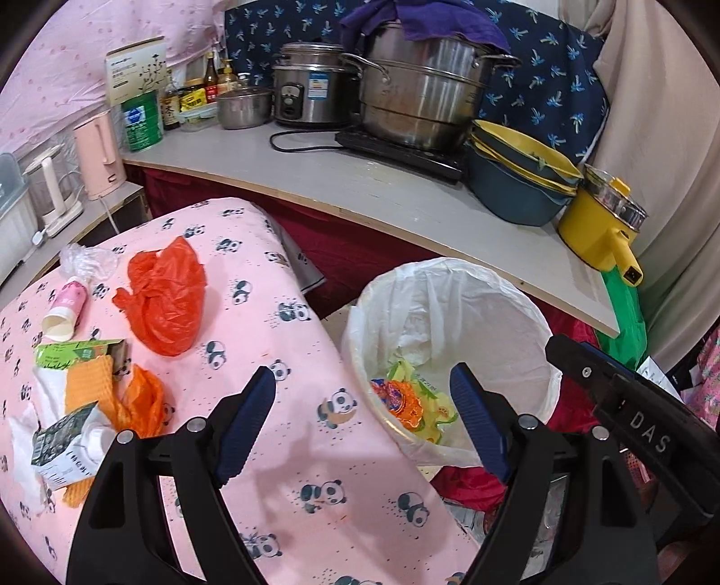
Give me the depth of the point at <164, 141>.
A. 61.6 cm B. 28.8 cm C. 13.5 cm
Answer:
A
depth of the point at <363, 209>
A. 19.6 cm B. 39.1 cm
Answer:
B
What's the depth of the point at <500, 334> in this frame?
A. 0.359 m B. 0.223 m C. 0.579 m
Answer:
A
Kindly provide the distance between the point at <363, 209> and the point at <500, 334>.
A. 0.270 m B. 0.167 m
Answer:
A
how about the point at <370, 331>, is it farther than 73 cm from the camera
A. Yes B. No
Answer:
B
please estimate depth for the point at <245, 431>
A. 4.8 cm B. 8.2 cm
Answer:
B
